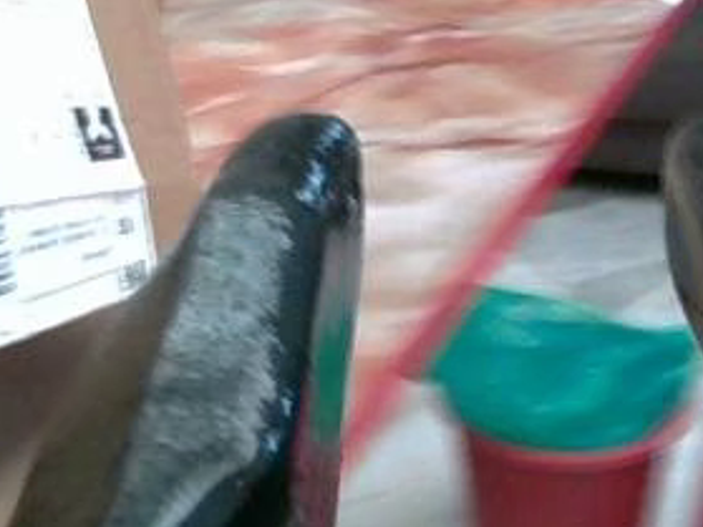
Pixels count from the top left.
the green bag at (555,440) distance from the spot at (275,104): 47 centimetres
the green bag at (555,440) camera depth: 89 centimetres
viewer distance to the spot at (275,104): 55 centimetres
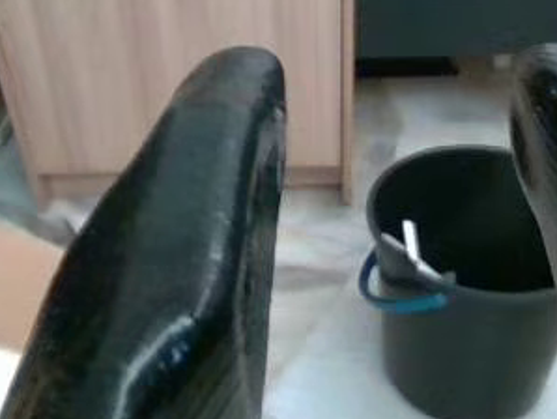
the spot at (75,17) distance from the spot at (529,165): 114 centimetres
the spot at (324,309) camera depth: 115 centimetres
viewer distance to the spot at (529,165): 9 centimetres
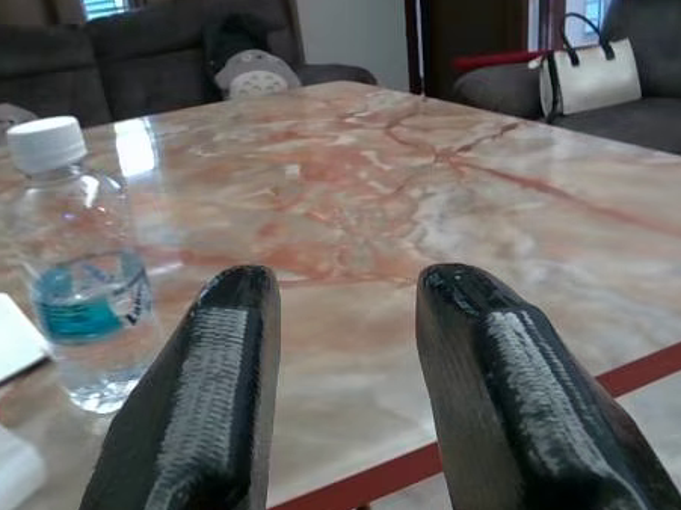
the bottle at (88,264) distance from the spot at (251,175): 35 centimetres
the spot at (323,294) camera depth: 36 centimetres
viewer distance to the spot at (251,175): 59 centimetres
